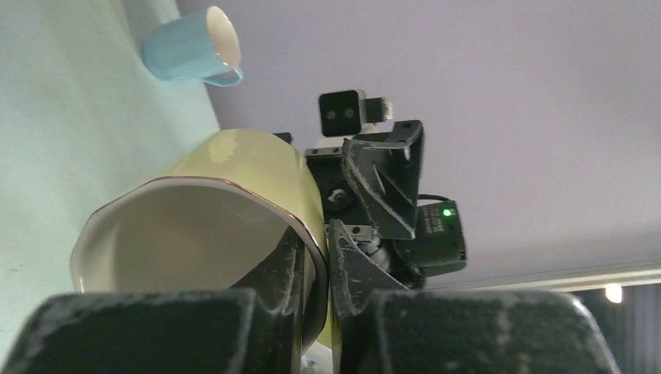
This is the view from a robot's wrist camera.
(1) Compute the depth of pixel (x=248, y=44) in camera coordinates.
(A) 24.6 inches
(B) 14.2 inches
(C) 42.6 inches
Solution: A
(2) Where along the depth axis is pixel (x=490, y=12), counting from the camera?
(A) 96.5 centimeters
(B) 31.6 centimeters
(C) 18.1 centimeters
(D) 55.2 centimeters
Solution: D
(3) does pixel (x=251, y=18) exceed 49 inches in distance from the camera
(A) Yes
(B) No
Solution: B
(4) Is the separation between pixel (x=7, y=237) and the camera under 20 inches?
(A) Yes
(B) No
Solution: A
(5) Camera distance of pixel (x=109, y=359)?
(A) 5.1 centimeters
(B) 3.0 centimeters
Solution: B
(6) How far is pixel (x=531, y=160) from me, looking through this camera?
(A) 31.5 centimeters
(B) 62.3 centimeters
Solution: B
